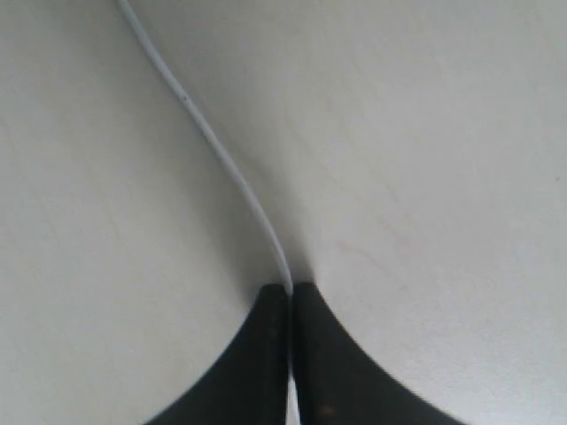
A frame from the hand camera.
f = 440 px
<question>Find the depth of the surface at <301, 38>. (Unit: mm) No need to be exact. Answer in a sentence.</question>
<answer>The image puts the surface at <301, 38> at a depth of 103 millimetres.</answer>
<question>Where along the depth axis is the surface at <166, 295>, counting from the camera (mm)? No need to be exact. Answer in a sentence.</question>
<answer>From the lens, the surface at <166, 295> is about 128 millimetres away.</answer>
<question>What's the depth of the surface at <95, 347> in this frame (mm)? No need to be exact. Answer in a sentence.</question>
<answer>From the viewpoint of this photo, the surface at <95, 347> is 136 millimetres away.</answer>
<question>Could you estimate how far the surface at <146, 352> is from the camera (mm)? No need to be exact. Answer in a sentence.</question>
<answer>The range from the camera to the surface at <146, 352> is 135 millimetres.</answer>
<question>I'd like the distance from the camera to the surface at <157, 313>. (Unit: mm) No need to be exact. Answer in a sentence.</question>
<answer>Seen from the camera, the surface at <157, 313> lies at a depth of 130 millimetres.</answer>
